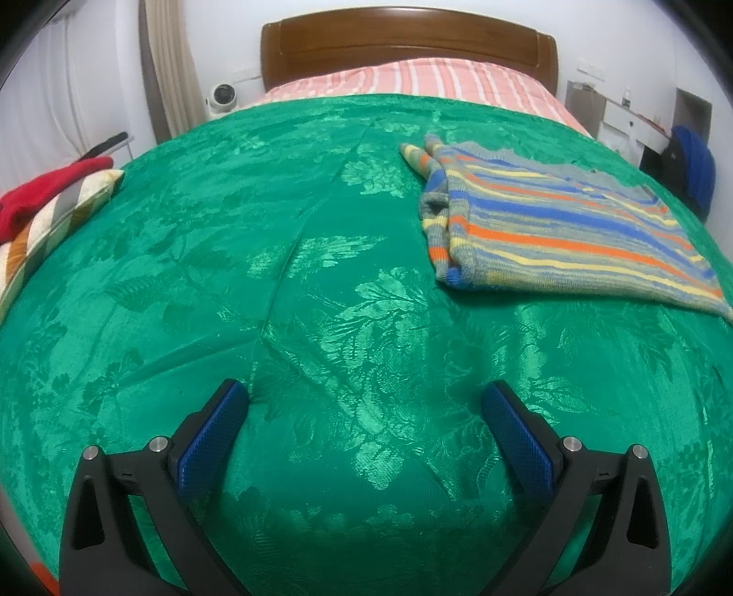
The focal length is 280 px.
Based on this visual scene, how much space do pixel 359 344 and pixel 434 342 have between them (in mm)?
29

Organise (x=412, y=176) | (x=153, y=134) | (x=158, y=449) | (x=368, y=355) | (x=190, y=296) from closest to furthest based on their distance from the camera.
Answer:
(x=158, y=449)
(x=368, y=355)
(x=190, y=296)
(x=412, y=176)
(x=153, y=134)

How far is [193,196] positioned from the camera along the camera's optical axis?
22.5 cm

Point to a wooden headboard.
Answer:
(408, 46)

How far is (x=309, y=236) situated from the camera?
16.1 centimetres

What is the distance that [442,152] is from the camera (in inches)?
8.24

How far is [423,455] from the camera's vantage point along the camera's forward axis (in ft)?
0.259

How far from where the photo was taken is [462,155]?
0.271 meters

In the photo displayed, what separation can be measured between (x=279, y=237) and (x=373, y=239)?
5.6 centimetres

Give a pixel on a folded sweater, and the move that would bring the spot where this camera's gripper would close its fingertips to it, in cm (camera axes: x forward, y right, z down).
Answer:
[564,229], offset (2.8, 14.2, -8.8)

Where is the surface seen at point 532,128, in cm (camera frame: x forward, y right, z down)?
(49.3, 40.6, -42.4)

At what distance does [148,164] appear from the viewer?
0.390 m

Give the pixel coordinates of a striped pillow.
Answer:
[67, 203]

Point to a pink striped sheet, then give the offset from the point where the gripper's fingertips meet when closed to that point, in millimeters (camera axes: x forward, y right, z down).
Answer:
(412, 78), offset (886, 237, -1112)

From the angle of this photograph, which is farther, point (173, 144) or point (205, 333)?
point (173, 144)

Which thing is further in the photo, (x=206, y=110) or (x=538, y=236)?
(x=206, y=110)

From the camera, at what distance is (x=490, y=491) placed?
0.068 meters

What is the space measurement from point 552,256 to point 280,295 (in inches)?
5.92

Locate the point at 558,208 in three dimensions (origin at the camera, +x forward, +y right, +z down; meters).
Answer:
(0.178, 0.156, -0.077)

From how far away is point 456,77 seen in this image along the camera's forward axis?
0.967 meters

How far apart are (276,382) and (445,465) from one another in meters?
0.065

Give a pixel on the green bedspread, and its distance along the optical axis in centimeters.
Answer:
(275,275), 13.7 centimeters
